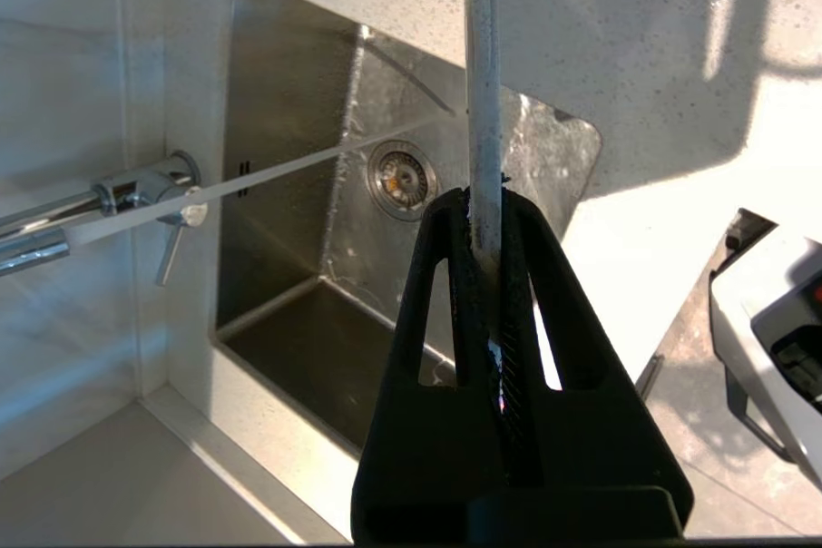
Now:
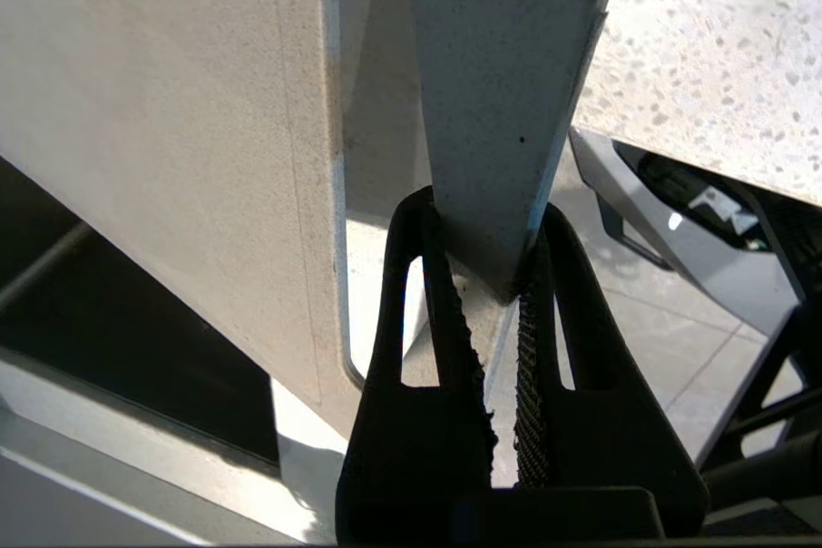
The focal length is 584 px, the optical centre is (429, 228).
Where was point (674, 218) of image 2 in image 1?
[801, 404]
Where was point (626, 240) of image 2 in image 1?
[747, 420]
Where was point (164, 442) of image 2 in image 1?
[346, 463]
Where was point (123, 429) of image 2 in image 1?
[311, 446]
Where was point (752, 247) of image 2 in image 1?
out of view
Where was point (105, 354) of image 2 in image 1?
[304, 385]
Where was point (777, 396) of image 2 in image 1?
out of view
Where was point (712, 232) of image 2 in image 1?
out of view
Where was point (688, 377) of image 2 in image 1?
out of view
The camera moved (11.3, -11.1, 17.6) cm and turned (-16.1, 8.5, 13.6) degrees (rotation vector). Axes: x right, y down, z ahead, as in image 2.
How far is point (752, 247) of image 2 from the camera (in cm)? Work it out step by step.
Match in image 1: out of view, so can't triangulate
Estimated depth ≈ 89.1 cm
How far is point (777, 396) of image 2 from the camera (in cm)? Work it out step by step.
Match in image 1: out of view, so can't triangulate
Estimated depth ≈ 63.8 cm
